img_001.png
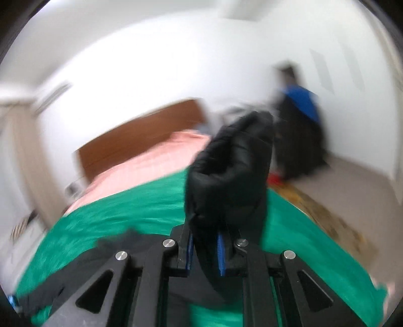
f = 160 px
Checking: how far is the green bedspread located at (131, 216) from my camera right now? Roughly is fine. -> 2 feet.
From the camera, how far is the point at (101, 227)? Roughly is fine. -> 2 feet.
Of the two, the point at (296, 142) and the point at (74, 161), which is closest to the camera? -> The point at (296, 142).
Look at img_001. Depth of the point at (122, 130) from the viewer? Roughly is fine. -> 6 feet.
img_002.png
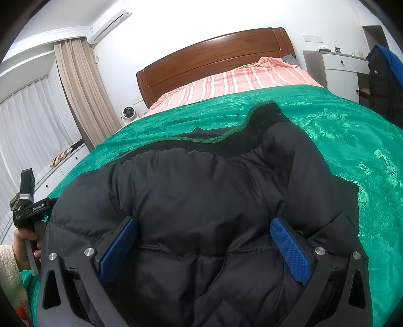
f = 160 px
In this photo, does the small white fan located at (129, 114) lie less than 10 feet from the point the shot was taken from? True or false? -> True.
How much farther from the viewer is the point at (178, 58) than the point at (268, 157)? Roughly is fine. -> 4 feet.
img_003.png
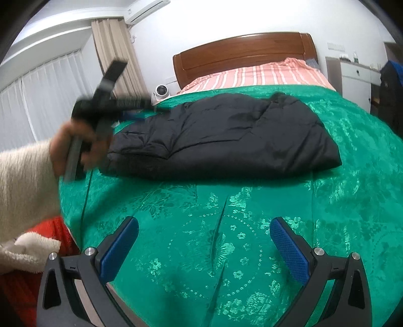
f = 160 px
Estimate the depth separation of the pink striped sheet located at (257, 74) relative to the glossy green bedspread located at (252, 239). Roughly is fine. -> 4 feet.
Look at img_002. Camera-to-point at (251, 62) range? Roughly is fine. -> 4 feet.
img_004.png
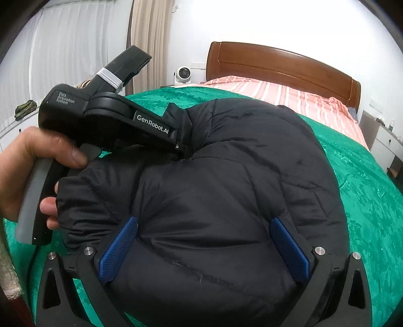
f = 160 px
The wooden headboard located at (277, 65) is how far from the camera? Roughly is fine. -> 4 feet.
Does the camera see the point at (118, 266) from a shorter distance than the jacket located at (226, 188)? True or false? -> True.
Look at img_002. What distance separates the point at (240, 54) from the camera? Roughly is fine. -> 4 feet.
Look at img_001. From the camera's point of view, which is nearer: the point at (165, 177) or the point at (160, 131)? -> The point at (165, 177).
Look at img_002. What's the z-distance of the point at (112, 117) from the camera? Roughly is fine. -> 7 feet.
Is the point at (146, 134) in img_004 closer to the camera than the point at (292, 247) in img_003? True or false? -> False.
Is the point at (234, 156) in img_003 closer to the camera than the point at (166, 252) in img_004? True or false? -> False.
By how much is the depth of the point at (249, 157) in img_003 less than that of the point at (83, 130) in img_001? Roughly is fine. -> 5 feet.
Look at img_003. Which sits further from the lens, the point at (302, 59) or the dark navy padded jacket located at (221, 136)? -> The point at (302, 59).
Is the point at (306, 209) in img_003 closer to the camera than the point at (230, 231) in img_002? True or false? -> False.
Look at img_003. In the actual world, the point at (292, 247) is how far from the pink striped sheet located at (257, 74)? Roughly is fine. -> 5 feet.
